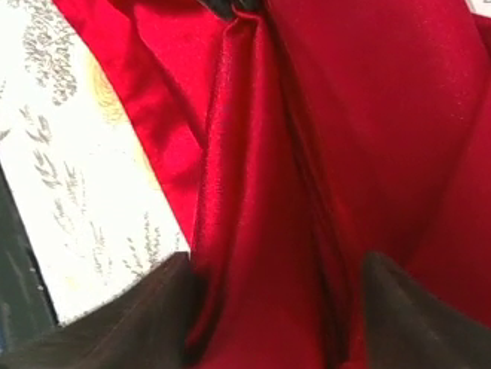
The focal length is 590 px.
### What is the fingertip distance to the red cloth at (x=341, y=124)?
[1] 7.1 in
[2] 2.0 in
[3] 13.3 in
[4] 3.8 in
[2]

